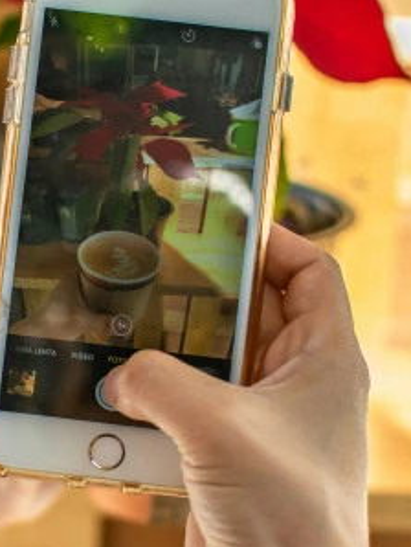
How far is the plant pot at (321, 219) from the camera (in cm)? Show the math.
Endpoints: (286, 191), (353, 224)
True size ≈ 3.6 cm
Size in the image = √((353 − 286)² + (224 − 191)²) = 75 px
Focal length ≈ 1330 px
Depth = focal length × true size ÷ size in the image = 1330 × 3.6 ÷ 75 = 63.8 cm
